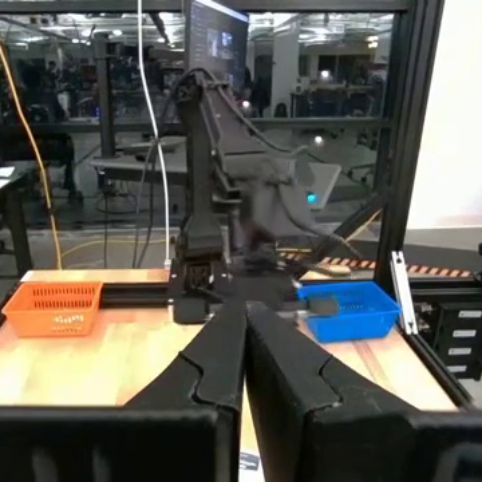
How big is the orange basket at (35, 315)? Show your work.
Real size ≈ 15.8 cm
Edge pixels: (3, 310), (98, 308)
Size in pixels = sqrt((98 - 3)^2 + (310 - 308)^2) = 95 px
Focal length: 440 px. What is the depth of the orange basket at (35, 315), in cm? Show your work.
Distance from the camera = focal length * real size / size in pixels = 440 * 15.8 / 95 = 73.2 cm
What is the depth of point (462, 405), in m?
0.581
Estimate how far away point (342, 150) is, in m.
3.494
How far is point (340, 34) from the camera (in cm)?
321.0
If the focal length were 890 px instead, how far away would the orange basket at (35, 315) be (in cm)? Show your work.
Distance from the camera = focal length * real size / size in pixels = 890 * 15.8 / 95 = 148.0 cm
